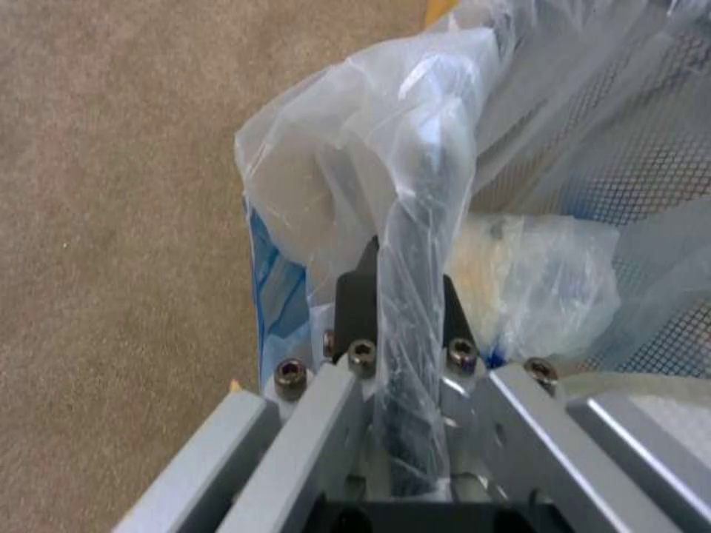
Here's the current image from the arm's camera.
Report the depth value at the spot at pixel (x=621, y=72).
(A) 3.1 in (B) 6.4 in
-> (B) 6.4 in
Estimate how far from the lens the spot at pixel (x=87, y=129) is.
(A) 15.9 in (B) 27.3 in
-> (A) 15.9 in
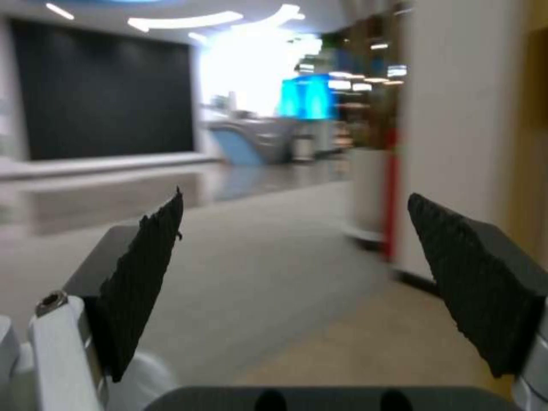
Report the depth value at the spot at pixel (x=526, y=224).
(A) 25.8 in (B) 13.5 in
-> (A) 25.8 in
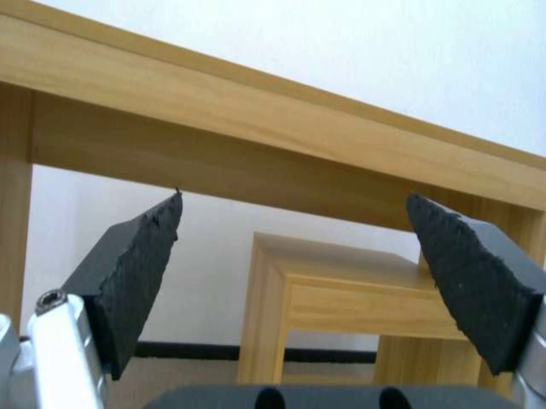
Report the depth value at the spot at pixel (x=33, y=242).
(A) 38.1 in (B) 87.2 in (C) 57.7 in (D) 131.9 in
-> (A) 38.1 in
